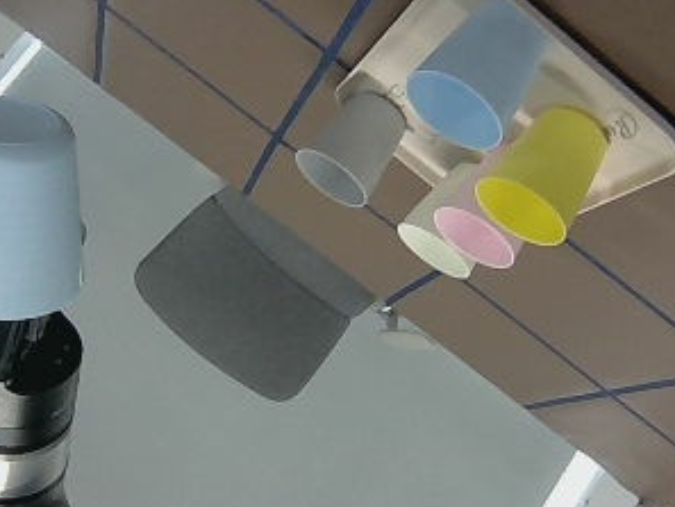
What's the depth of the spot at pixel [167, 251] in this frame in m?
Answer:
2.186 m
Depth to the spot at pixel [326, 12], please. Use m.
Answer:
0.895 m
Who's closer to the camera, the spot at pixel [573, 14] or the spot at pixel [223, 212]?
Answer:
The spot at pixel [573, 14]
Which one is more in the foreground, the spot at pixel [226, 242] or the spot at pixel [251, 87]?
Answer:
The spot at pixel [251, 87]
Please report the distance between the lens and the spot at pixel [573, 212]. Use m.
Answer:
0.776 m
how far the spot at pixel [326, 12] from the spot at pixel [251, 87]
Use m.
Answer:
0.228 m
